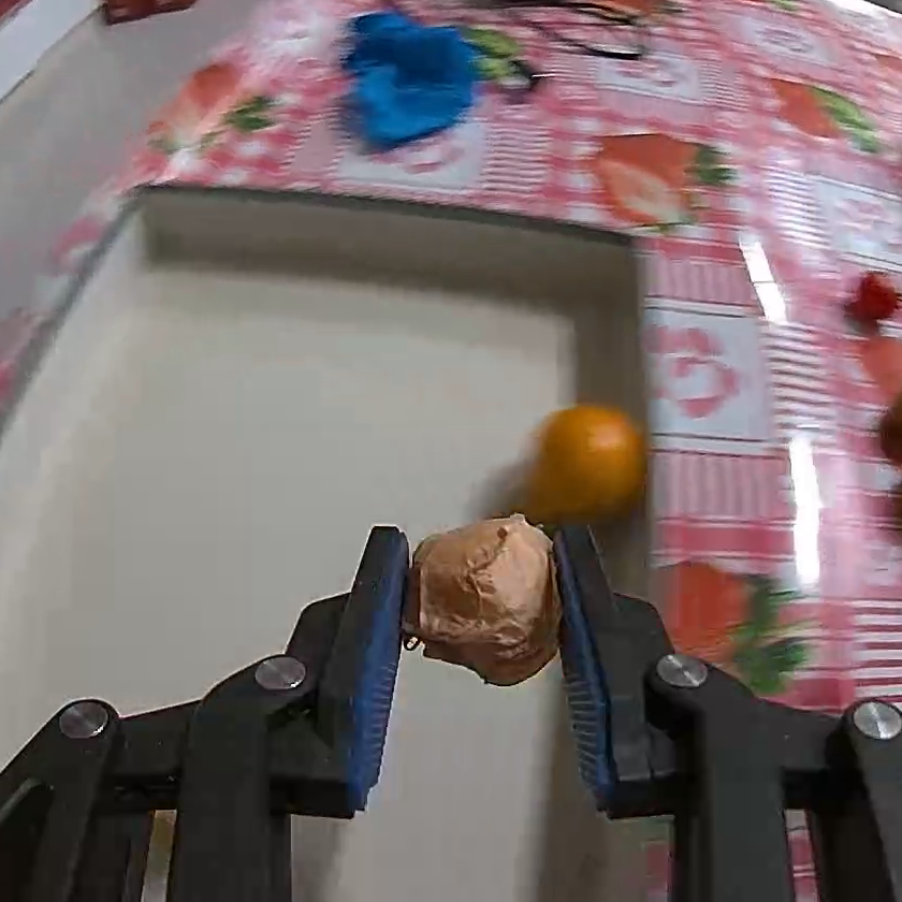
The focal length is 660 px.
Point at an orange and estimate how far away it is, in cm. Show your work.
Location: (590, 461)
Edge pixels: (532, 451), (644, 489)
Size in the image = √((644 − 532)² + (489 − 451)²) = 118 px
Physical size ≈ 3.4 cm
Distance = focal length × physical size ÷ size in the image = 660 × 3.4 ÷ 118 = 19.0 cm
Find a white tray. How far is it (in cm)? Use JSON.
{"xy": [277, 337], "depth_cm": 24.1}
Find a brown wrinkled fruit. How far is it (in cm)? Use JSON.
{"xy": [486, 600], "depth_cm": 10.1}
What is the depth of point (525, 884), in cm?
13.8
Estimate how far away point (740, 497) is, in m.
0.212
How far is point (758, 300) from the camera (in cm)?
26.7
